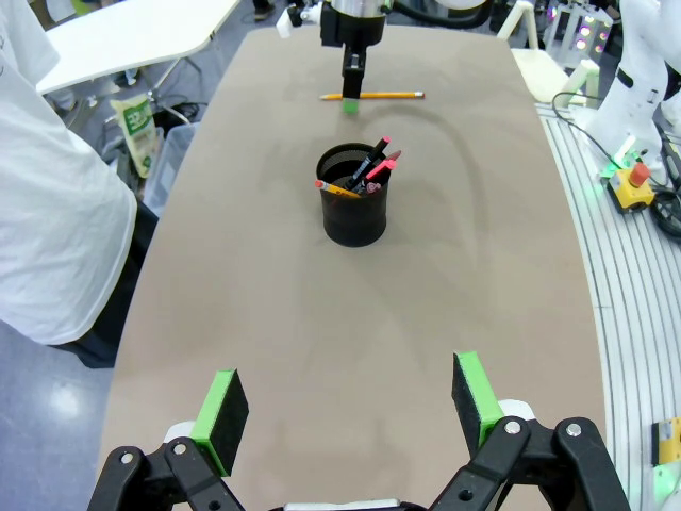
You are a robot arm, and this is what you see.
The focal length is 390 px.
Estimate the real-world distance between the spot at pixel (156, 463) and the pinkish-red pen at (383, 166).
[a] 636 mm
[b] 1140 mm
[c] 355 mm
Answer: c
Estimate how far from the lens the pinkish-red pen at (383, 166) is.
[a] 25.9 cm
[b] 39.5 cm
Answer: b
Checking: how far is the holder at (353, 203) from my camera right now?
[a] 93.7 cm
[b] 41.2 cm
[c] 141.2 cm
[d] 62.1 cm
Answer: b
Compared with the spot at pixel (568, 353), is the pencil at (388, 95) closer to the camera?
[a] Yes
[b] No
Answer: b
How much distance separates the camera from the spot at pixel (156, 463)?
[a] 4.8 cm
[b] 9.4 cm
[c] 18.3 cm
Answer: b
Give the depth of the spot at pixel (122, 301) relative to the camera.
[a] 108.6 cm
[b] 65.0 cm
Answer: b
